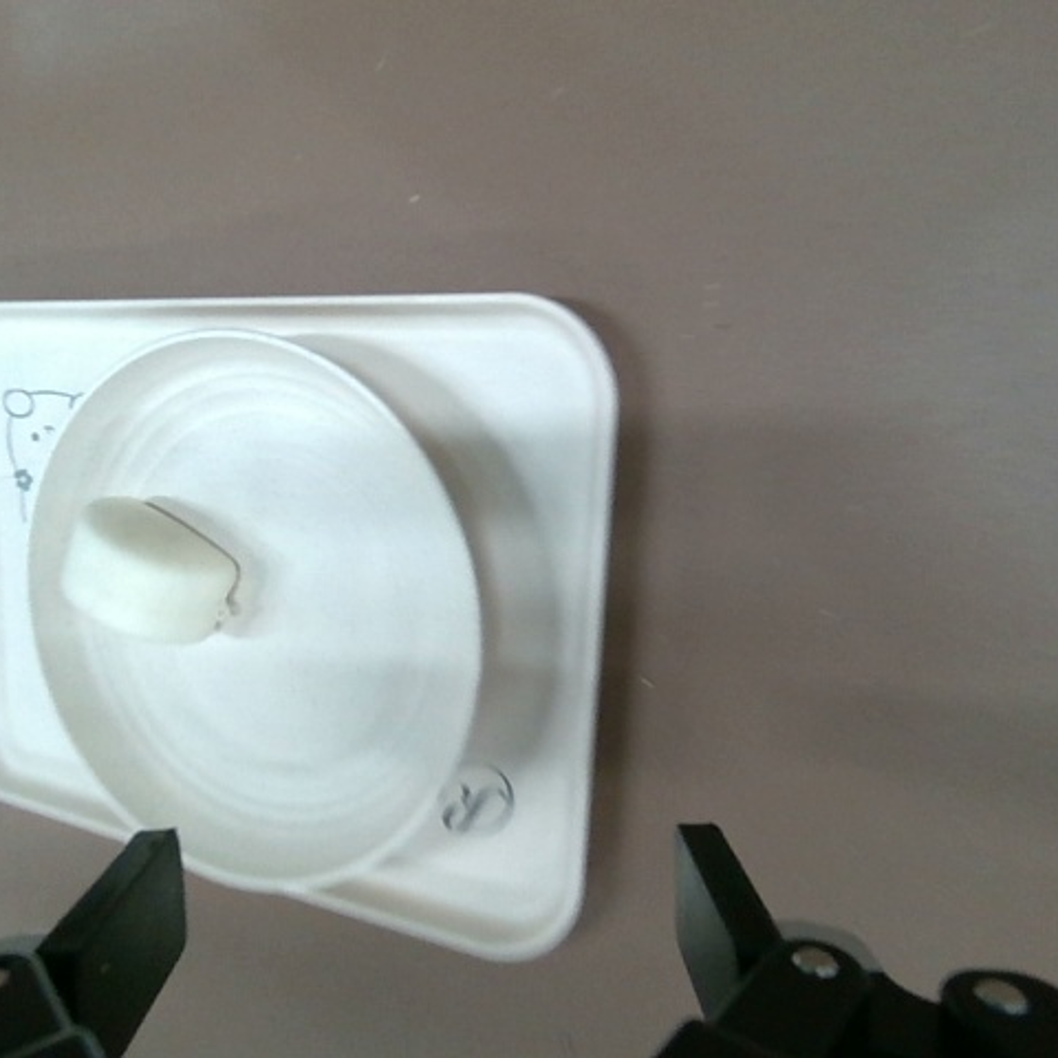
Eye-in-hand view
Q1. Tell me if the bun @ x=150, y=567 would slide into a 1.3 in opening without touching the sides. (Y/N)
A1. N

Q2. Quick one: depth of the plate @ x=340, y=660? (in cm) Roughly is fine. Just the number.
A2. 31

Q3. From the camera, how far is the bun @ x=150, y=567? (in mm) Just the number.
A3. 308

